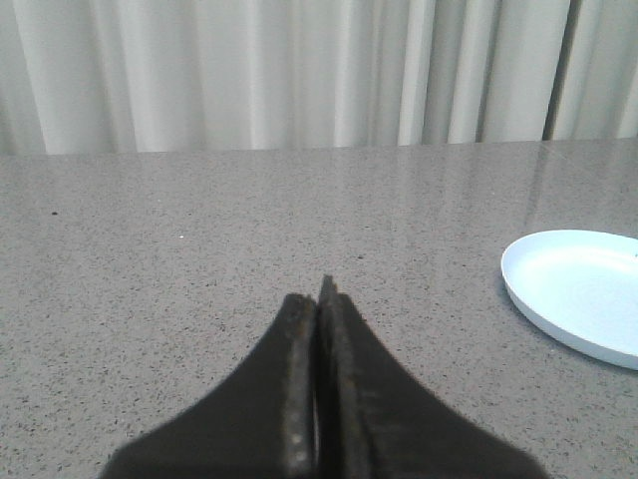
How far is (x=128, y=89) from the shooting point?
732mm

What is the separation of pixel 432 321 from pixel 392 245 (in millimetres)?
122

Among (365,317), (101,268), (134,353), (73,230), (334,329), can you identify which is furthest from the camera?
(73,230)

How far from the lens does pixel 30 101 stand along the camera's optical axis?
727 mm

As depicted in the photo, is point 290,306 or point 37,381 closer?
point 290,306

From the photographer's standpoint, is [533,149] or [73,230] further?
[533,149]

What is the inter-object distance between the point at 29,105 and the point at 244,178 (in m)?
0.353

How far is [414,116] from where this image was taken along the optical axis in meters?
0.777

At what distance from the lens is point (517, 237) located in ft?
1.696

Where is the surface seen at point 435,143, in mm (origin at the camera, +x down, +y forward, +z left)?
(-124, 817, -192)

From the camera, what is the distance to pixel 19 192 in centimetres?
62.3

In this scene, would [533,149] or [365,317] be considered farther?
[533,149]

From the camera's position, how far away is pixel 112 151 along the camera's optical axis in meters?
0.780

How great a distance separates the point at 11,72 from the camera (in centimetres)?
71.5

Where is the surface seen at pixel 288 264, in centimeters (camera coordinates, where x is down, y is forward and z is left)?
(4.5, 46.7, 3.0)

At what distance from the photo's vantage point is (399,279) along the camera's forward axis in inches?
17.45

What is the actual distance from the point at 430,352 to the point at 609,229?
30.5 cm

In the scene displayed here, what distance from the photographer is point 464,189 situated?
632mm

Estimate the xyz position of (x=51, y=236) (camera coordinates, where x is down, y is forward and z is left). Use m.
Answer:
(0.020, 0.518, 0.282)

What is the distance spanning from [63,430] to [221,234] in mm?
256

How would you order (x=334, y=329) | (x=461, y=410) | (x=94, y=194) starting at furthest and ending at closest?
(x=94, y=194) > (x=461, y=410) > (x=334, y=329)

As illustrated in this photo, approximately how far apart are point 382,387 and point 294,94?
72.3 centimetres
